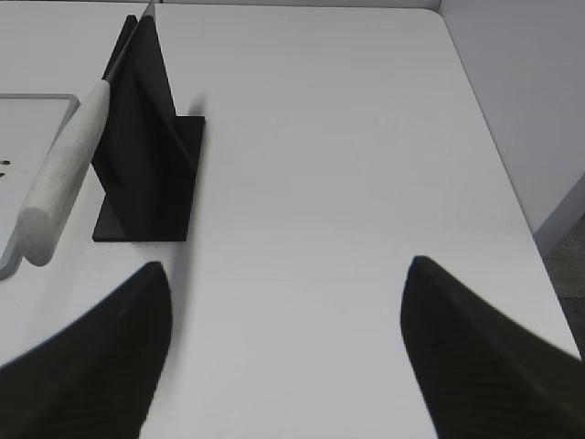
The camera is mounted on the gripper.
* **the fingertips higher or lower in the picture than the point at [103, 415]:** higher
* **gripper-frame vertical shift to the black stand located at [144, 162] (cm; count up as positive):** -4.5
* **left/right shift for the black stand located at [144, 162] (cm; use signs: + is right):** -11.0
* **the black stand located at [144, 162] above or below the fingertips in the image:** above
